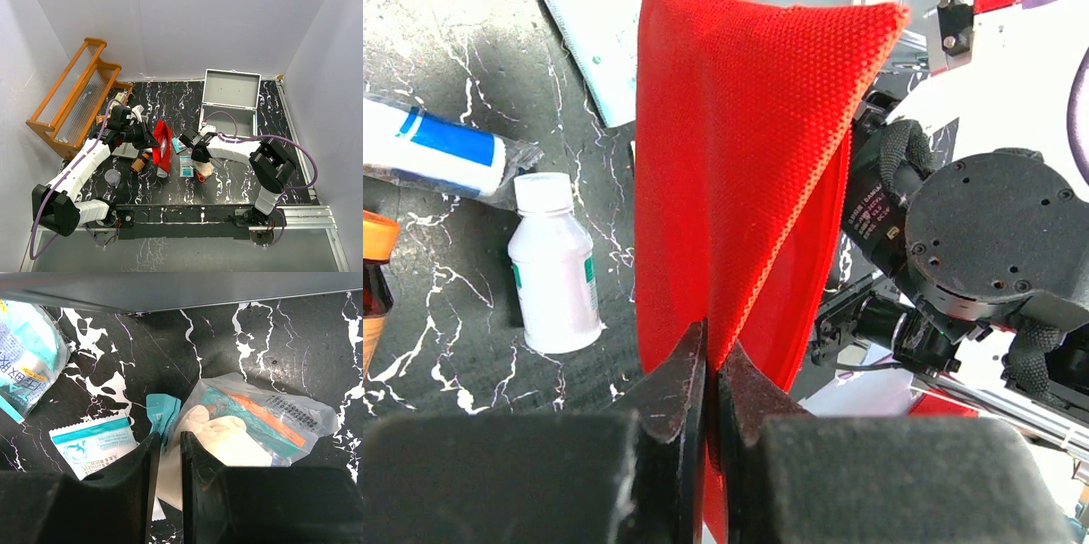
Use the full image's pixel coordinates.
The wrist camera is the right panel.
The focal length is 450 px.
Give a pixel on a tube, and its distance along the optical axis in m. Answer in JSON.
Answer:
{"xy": [431, 140], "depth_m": 0.193}

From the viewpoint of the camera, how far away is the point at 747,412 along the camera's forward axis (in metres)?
0.075

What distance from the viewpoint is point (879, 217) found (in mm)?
247

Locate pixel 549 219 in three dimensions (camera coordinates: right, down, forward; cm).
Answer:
(-9.0, -3.0, 23.8)

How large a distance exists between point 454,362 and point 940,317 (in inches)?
10.82

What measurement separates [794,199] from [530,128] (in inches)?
8.40

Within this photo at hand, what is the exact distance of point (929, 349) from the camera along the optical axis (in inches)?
19.42

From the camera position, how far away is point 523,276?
0.242 metres

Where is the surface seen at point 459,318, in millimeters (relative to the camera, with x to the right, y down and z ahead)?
(-149, 25, 254)

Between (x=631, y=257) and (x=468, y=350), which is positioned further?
(x=631, y=257)

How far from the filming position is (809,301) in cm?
14.5

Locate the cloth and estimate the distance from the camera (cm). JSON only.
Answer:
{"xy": [749, 169], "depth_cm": 9.3}

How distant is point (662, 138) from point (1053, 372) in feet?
0.681

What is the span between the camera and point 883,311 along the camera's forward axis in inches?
22.03

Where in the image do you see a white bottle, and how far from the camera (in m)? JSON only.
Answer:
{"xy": [557, 277], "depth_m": 0.243}

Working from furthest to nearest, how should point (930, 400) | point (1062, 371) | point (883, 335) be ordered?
point (930, 400) > point (883, 335) > point (1062, 371)

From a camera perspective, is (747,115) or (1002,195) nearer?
(747,115)

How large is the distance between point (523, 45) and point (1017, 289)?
25.7 centimetres

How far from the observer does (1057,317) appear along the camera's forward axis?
0.174m

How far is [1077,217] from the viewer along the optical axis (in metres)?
0.149
